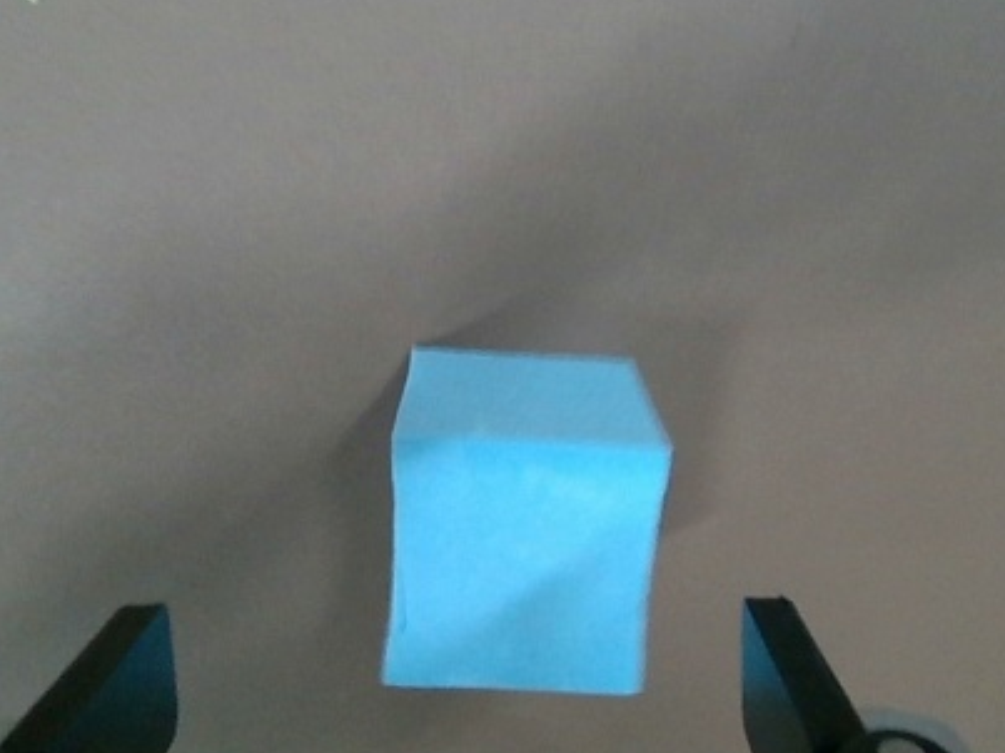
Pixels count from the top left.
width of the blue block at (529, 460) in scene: 5 centimeters
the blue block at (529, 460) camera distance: 19 centimeters
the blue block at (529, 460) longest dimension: 8 centimeters
